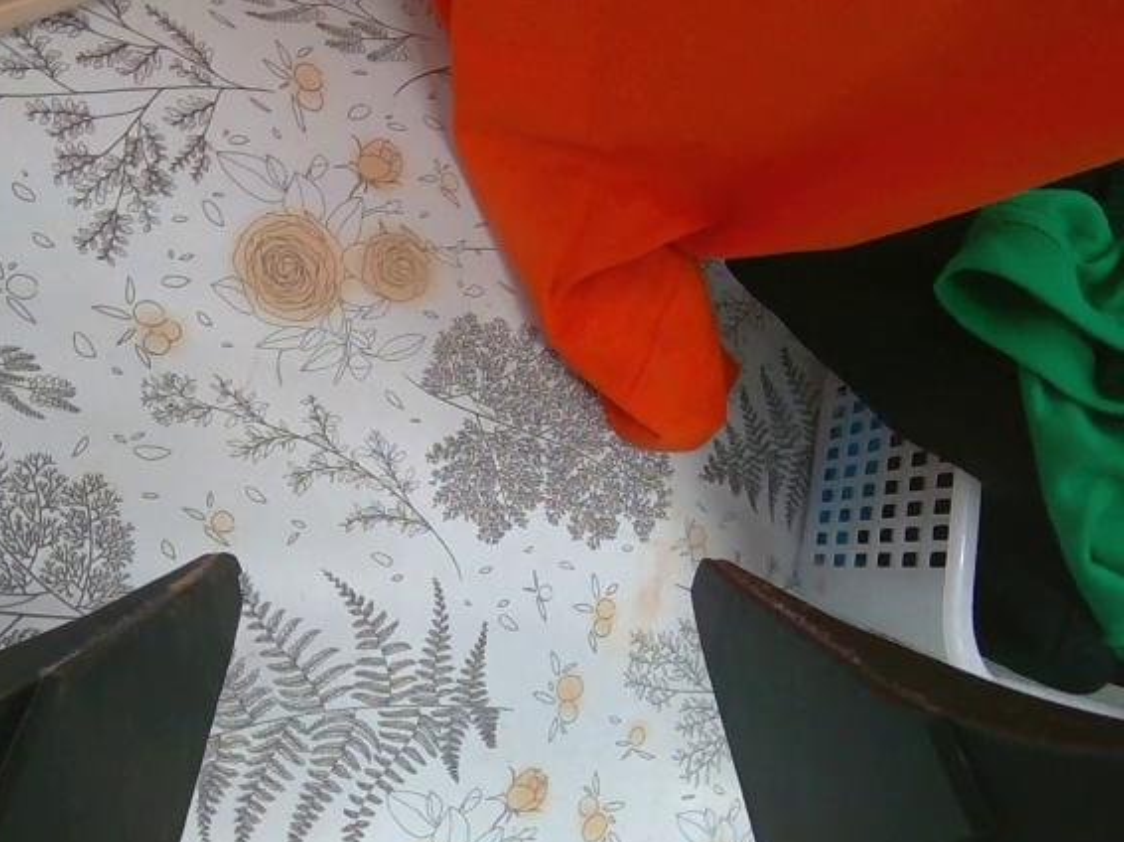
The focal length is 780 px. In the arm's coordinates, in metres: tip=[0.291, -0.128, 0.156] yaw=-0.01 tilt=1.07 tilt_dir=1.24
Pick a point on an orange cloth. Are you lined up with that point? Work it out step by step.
Orange cloth: pixel (650, 136)
Going straight down, the gripper lands at: (270, 567)
Error right in the picture ≈ 0.108 m
Error up in the picture ≈ 0.153 m
Picture right, in the arm's axes = (cos(yaw), sin(yaw)) = (cos(-0.01), sin(-0.01)) = (1.000, -0.010)
Picture up, in the arm's axes = (-sin(yaw), cos(yaw)) = (0.010, 1.000)
Move = error right × picture right + error up × picture up = 0.108 × (1.000, -0.010) + 0.153 × (0.010, 1.000) = (0.110, 0.152) m
Target = tip + move = (0.291, -0.128) + (0.110, 0.152) = (0.401, 0.024) m
Length of the move = √(0.110² + 0.152²) = 0.188 m
Lined up (within 0.02 m)? 0.188 ≥ 0.02, so no
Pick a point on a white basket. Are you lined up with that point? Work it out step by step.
White basket: pixel (888, 553)
Going straight down, the gripper lands at: (270, 567)
Error right in the picture ≈ 0.237 m
Error up in the picture ≈ 0.008 m
Picture right, in the arm's axes = (cos(yaw), sin(yaw)) = (cos(-0.01), sin(-0.01)) = (1.000, -0.010)
Picture up, in the arm's axes = (-sin(yaw), cos(yaw)) = (0.010, 1.000)
Move = error right × picture right + error up × picture up = 0.237 × (1.000, -0.010) + 0.008 × (0.010, 1.000) = (0.237, 0.006) m
Target = tip + move = (0.291, -0.128) + (0.237, 0.006) = (0.528, -0.122) m
Length of the move = √(0.237² + 0.006²) = 0.237 m
Lined up (within 0.02 m)? 0.237 ≥ 0.02, so no
